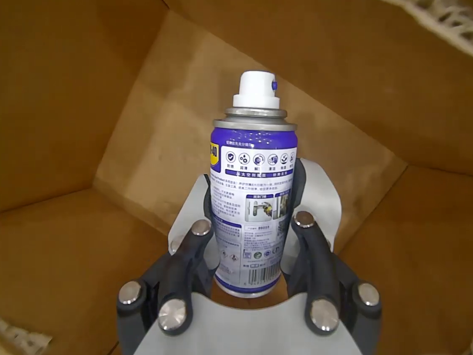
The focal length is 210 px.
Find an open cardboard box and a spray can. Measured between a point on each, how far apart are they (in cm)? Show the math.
Open cardboard box: at (57, 71), depth ≈ 14.1 cm
Spray can: at (251, 164), depth ≈ 9.2 cm
Difference across the image ≈ 16.1 cm
Depth difference = 14.1 - 9.2 = 4.9 cm
Distance = sqrt(difference across the image^2 + depth difference^2) = sqrt(16.1^2 + 4.9^2) = 16.8 cm
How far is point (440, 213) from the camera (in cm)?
14.7
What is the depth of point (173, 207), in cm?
23.7
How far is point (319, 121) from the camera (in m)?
0.20
